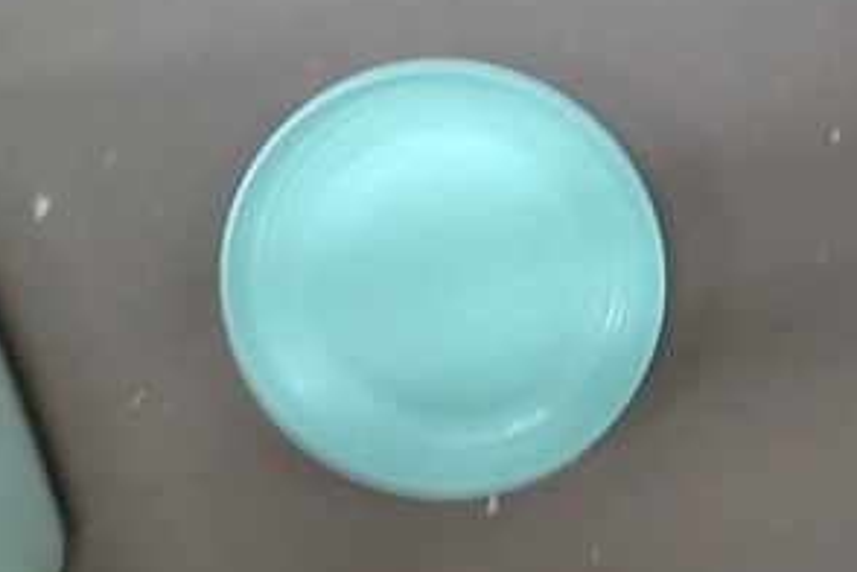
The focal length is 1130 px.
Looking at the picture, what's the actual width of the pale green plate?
19.9 centimeters
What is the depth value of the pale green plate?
52.4 centimeters
